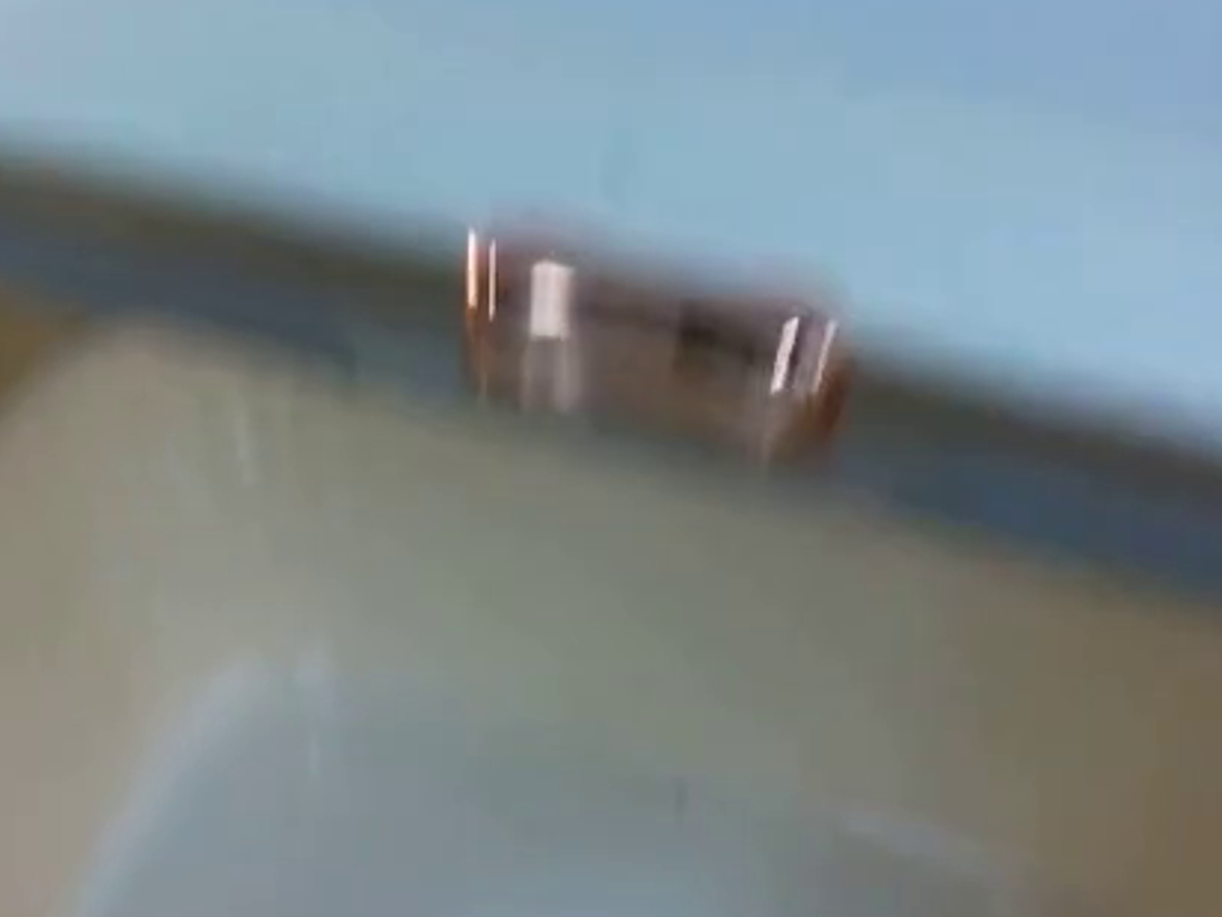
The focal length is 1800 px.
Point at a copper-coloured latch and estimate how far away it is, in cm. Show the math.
Location: (567, 339)
Opposite edges: (465, 313), (843, 393)
Size in the image = √((843 - 465)² + (393 - 313)²) = 386 px
True size ≈ 4.6 cm
Depth = focal length × true size / size in the image = 1800 × 4.6 / 386 = 21.5 cm
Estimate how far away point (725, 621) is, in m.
0.435
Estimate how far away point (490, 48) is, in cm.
63.1
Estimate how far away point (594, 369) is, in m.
0.217
